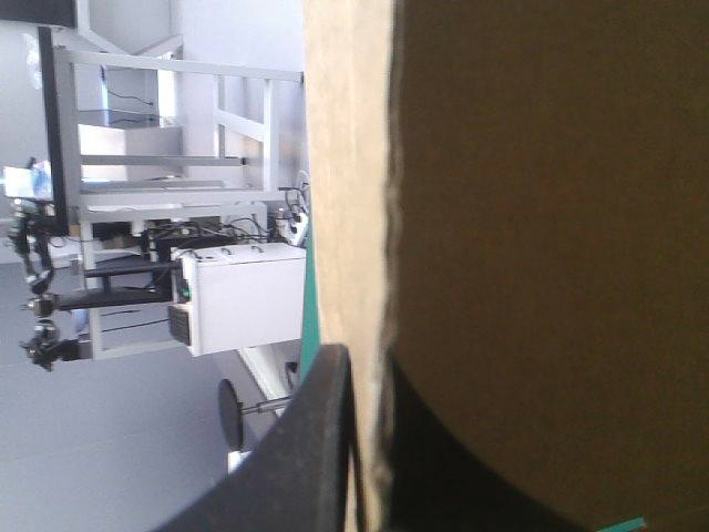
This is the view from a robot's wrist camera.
Prompt: How far does the camera sit from the point at (64, 349) in feet?
Response: 8.9

Prompt: Of the two, the point at (288, 358) and the point at (53, 439), which is closest to the camera?
Response: point at (53, 439)

Prompt: How far does the camera sit from the point at (72, 183) in feet?
Response: 8.0

Prompt: Distance of the point at (19, 207) from the lens in feet?
Response: 7.7

Prompt: Is the camera more than 21 feet away from the point at (136, 410)?
Response: No

Prompt: Report the depth value at the point at (137, 482). (Unit: feet)
Response: 8.9

Prompt: Let me check the distance from the point at (72, 183) to the point at (19, 207). (Unit: feet)
Response: 0.8

